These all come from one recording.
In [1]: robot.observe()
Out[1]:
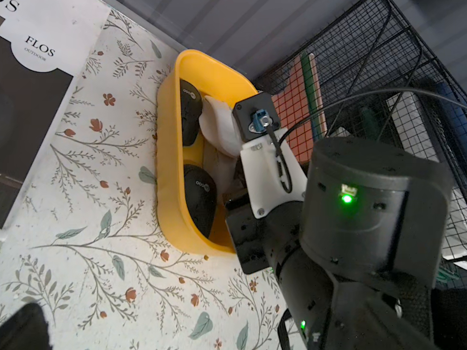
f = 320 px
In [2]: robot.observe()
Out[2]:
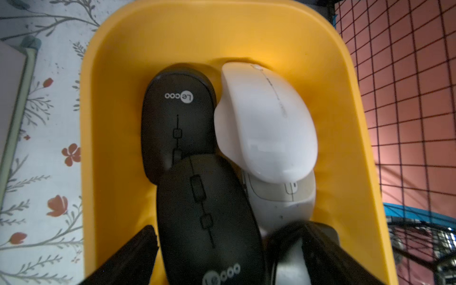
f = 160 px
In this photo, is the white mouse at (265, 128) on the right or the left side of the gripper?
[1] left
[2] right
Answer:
2
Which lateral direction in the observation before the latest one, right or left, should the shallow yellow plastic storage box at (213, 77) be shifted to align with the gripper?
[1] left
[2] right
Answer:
1
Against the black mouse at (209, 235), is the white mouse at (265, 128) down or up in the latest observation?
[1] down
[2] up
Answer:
2
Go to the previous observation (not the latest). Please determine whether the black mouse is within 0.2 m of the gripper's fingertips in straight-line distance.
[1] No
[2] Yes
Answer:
1
